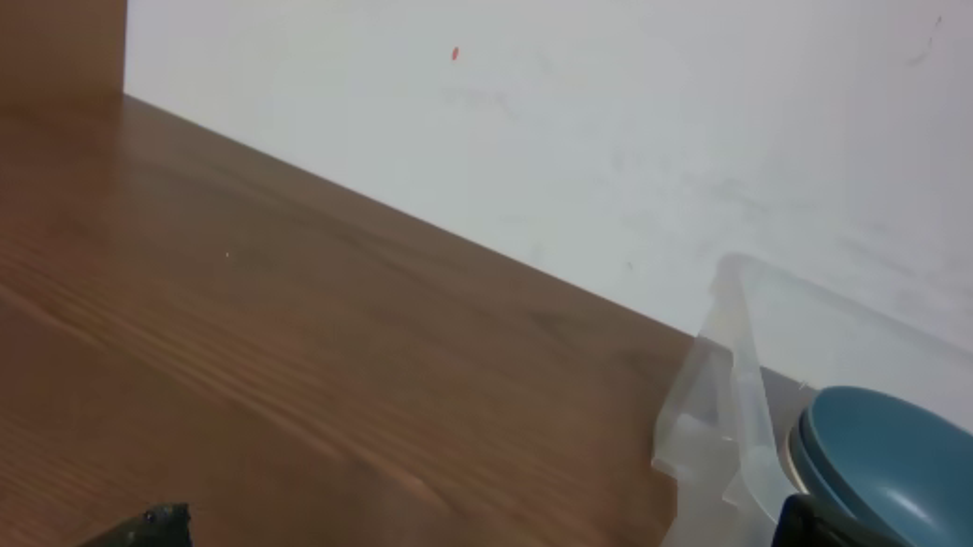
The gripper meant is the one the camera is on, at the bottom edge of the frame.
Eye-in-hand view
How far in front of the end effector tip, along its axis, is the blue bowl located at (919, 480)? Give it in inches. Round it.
9 in
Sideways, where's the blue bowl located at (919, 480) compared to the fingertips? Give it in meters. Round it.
Right 0.28 m
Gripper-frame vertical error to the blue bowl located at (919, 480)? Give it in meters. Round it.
Down 0.19 m
